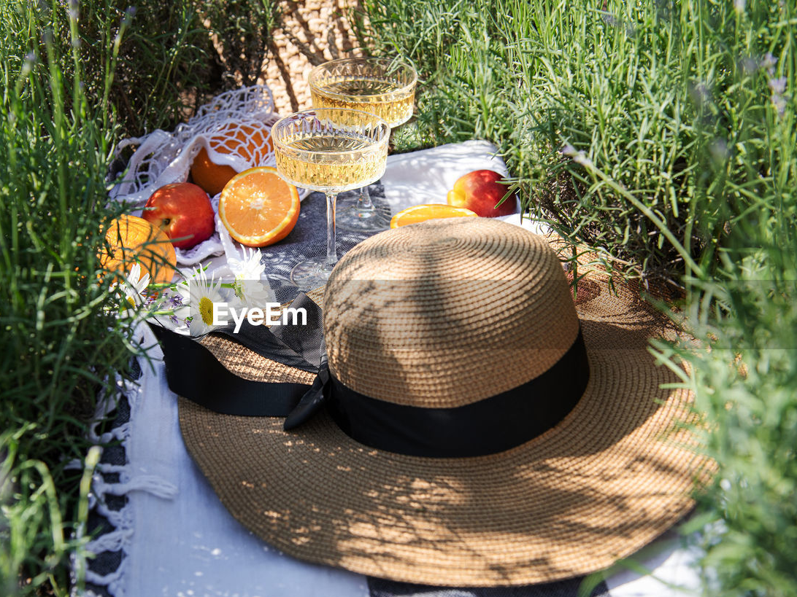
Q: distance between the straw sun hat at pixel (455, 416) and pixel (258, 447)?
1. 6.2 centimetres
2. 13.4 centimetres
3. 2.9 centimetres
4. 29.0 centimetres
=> 2.
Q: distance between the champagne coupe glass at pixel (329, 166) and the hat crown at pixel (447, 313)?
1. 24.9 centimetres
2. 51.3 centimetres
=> 1.
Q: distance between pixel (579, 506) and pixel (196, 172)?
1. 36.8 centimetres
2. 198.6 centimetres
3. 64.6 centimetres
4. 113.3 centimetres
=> 3.
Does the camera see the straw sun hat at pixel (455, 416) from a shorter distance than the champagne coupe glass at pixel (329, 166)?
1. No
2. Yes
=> 2.
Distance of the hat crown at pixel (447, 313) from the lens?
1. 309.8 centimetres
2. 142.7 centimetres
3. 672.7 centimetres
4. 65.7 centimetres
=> 4.
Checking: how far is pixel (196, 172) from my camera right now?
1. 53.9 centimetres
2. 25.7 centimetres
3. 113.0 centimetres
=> 3.
